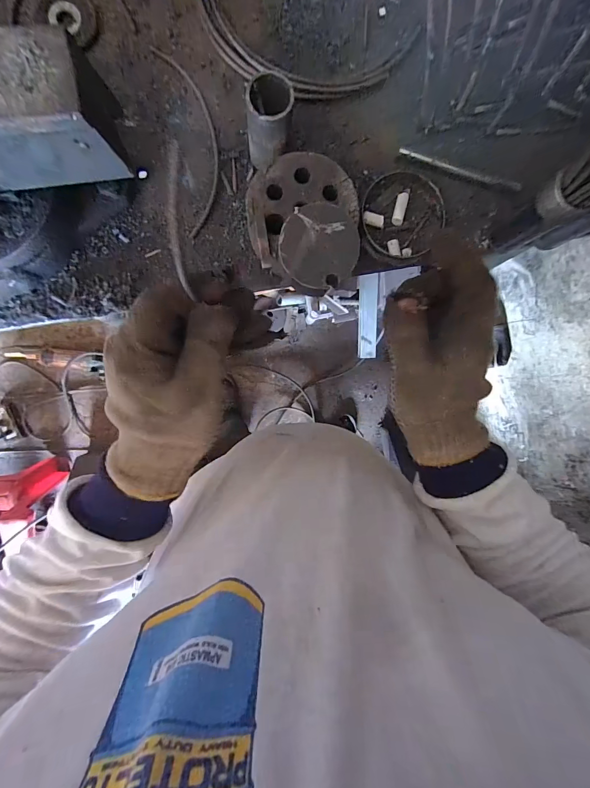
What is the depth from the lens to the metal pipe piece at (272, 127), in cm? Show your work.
Opposite edges: (261, 73), (266, 168)
True span across the line of sight ≈ 9.0 cm
Apparent span = √((266 − 261)² + (168 − 73)²) = 95 px
Focal length ≈ 340 px
Distance from the camera = focal length × true span / apparent span = 340 × 9.0 / 95 = 32.2 cm
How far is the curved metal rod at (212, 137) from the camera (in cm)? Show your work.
Opposite edges: (152, 45), (194, 239)
True span across the line of sight ≈ 20.7 cm
Apparent span = √((194 − 152)² + (239 − 45)²) = 198 px
Distance from the camera = focal length × true span / apparent span = 340 × 20.7 / 198 = 35.5 cm
